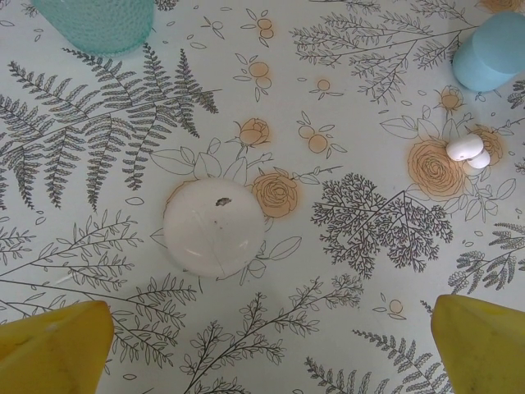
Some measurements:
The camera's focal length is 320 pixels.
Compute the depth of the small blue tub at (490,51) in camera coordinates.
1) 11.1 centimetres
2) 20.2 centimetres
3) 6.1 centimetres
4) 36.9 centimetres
2)
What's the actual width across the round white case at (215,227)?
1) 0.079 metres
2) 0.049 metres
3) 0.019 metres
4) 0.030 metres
2)
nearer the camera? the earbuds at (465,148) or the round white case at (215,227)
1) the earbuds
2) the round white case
2)
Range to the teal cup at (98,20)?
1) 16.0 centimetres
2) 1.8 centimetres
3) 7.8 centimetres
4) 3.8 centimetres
1)
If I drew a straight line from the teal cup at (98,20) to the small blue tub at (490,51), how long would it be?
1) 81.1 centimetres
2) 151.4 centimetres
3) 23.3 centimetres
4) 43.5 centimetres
3)
